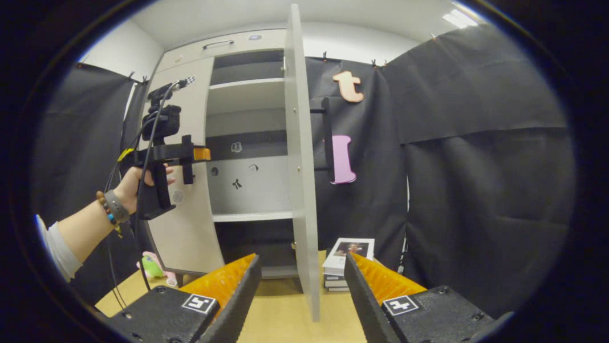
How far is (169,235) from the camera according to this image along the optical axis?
42.1 centimetres

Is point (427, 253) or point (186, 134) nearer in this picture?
point (186, 134)

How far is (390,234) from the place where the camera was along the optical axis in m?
0.996

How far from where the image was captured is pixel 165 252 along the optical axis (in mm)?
419

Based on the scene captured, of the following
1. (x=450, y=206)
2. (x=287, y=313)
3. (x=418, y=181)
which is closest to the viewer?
(x=287, y=313)

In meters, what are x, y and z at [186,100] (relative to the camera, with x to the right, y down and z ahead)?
(-0.344, -0.249, 0.418)

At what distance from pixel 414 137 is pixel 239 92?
91.2 cm

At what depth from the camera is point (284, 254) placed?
0.623 m

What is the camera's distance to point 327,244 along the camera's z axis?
3.130 feet

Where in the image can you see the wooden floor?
[289, 330]

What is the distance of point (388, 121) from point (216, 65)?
3.174 feet

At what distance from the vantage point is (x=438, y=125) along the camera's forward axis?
711mm

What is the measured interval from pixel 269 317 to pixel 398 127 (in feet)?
4.061

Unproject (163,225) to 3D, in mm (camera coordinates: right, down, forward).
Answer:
(-439, 176, 416)

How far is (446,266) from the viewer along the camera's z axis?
0.612 metres

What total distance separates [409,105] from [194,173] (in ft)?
3.642

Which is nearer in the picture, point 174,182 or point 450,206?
point 174,182

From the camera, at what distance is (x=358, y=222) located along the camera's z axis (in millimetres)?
982
